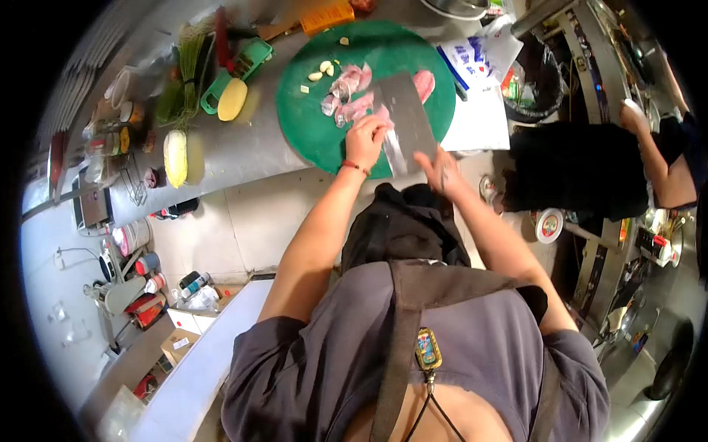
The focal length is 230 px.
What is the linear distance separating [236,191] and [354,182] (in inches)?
51.88

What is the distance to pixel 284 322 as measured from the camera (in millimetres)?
212

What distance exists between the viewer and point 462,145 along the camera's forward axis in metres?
0.511

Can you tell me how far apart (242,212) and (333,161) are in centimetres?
127.5

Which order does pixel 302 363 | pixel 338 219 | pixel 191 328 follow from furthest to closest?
pixel 191 328, pixel 338 219, pixel 302 363

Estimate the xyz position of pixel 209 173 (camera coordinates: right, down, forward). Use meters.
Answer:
(-0.488, -0.184, 0.555)

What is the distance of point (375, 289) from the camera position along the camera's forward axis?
0.673 feet

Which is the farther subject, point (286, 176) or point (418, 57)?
point (286, 176)

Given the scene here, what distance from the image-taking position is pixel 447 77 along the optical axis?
1.373 feet

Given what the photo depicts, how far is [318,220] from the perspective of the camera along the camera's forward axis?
0.355m

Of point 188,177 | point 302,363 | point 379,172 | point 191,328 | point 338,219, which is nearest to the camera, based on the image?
point 302,363

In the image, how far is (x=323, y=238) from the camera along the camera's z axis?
0.360 m

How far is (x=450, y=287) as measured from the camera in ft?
0.669

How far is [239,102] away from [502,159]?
4.352 feet

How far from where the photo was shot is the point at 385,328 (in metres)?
0.185

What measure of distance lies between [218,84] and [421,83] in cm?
59.0

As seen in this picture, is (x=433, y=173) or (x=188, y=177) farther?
(x=188, y=177)

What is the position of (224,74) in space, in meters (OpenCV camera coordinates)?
(-0.447, -0.490, 0.467)

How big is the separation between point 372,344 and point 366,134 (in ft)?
1.204

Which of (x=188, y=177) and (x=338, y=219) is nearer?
(x=338, y=219)

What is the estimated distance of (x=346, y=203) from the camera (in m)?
0.403

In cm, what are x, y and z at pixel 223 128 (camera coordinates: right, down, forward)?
(-42.1, -30.5, 51.0)

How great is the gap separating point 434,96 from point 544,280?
0.437 metres
